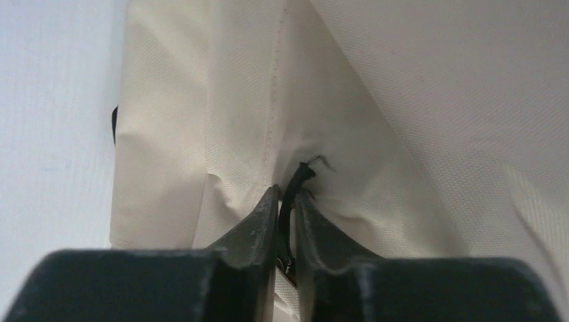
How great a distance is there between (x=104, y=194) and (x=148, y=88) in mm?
106

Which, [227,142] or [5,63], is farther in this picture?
[5,63]

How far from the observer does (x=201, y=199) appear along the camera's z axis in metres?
0.164

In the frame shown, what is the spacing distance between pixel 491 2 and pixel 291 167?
11.7 centimetres

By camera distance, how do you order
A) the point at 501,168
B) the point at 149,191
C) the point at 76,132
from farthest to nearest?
the point at 76,132
the point at 149,191
the point at 501,168

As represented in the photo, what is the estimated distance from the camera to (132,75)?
0.493 ft

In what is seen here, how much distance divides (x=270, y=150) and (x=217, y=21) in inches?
2.45

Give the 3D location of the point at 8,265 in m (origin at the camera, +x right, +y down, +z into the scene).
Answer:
(-0.216, 0.082, 0.241)

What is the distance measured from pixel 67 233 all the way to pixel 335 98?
8.77 inches

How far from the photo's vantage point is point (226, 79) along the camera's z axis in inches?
5.53

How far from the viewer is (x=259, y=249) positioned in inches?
3.05

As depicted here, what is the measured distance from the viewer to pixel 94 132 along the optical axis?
200 millimetres

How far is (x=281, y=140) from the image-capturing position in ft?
0.462

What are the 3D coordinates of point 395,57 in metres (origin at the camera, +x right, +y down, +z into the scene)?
(0.048, -0.045, 0.131)

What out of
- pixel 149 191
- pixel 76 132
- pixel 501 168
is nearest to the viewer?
pixel 501 168

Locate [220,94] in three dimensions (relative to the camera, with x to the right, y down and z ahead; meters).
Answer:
(-0.030, -0.032, 0.144)

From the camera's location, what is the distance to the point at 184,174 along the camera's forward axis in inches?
6.32

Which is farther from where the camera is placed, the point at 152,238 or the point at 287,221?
the point at 152,238

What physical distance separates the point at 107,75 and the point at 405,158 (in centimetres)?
18.0

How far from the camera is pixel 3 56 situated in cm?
18.6

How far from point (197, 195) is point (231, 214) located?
24 mm

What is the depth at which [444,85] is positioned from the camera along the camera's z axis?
0.133 metres

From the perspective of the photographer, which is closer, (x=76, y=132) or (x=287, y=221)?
(x=287, y=221)
